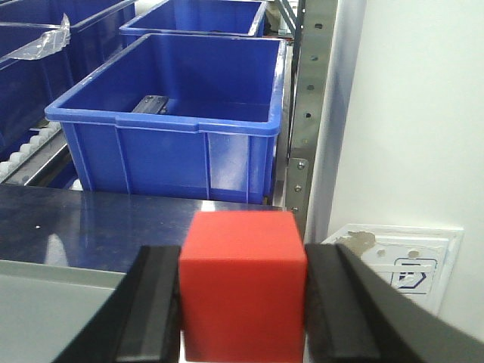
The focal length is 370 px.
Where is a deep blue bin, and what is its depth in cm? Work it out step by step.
Pixel: (209, 149)
Endpoints: (48, 106), (279, 122)
Size in the image = √((279 - 48)² + (122 - 106)²) = 232 px
Actual size ≈ 34.9 cm
Distance from the camera = focal length × actual size / size in the image = 370 × 34.9 / 232 = 55.7 cm
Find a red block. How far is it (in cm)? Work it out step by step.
Pixel: (243, 259)
Endpoints: (180, 287), (304, 287)
Size in the image = 304 - 180 = 124 px
Actual size ≈ 3.1 cm
Distance from the camera = focal length × actual size / size in the image = 370 × 3.1 / 124 = 9.2 cm
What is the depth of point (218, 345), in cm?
9.9
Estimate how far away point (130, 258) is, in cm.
47.9
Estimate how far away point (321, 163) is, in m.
0.96
